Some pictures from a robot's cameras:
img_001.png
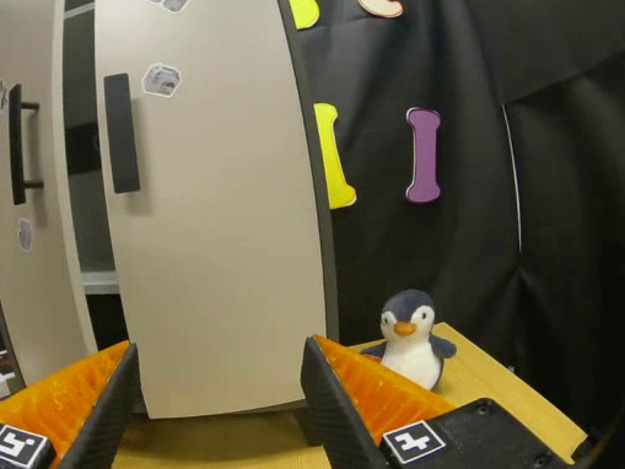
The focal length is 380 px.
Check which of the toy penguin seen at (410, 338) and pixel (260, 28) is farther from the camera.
the toy penguin seen at (410, 338)
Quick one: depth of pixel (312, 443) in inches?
19.3 inches
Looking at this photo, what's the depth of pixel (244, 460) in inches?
17.8 inches
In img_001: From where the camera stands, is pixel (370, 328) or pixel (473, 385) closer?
pixel (473, 385)
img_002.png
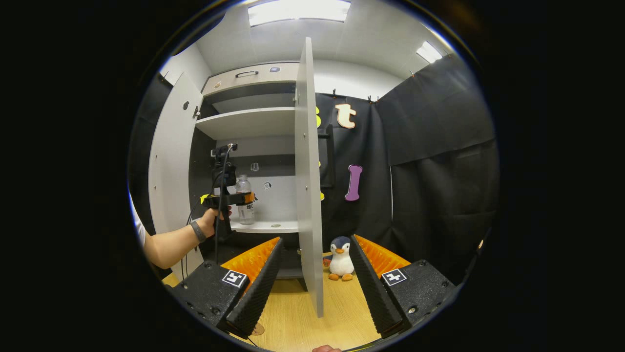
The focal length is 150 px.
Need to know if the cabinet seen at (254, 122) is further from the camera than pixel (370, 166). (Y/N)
N
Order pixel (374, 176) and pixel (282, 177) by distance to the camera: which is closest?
pixel (282, 177)
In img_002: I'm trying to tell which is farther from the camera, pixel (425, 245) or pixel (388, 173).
pixel (388, 173)
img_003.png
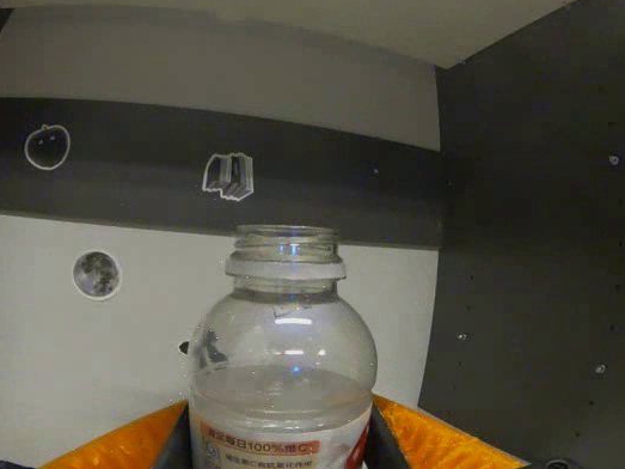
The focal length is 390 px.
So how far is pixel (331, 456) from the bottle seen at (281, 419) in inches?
0.9 inches
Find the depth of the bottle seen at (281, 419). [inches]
3.7 inches
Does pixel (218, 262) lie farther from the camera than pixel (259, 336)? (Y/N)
Y
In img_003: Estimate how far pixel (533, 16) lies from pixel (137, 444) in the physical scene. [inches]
16.3 inches
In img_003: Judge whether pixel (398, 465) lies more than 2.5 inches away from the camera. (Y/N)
Y
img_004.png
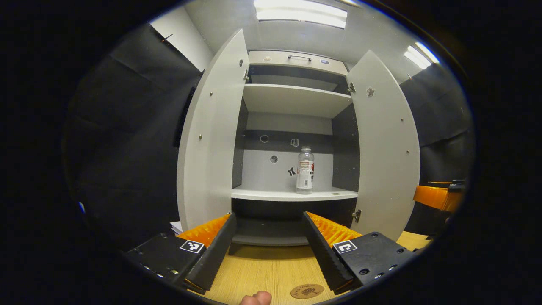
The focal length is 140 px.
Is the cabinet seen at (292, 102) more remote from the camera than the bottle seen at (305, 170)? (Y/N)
Y
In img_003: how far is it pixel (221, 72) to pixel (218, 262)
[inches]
7.2 inches
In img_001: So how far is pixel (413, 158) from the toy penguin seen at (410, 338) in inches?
25.4 inches
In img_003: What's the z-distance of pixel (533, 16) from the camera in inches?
9.6 inches
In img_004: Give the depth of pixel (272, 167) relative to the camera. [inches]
26.5 inches
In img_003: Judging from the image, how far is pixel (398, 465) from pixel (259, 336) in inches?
2.4 inches
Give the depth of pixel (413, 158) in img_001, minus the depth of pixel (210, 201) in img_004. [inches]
31.5 inches
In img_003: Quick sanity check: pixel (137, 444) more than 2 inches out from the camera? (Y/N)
Y
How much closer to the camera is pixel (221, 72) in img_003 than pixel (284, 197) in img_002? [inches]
18.3 inches
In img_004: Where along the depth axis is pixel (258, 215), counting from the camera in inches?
26.1 inches
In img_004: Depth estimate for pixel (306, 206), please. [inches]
26.6 inches
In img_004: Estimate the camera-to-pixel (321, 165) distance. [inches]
27.1 inches
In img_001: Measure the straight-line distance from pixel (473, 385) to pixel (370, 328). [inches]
21.4 inches
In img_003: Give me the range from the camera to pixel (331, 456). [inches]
3.9 inches
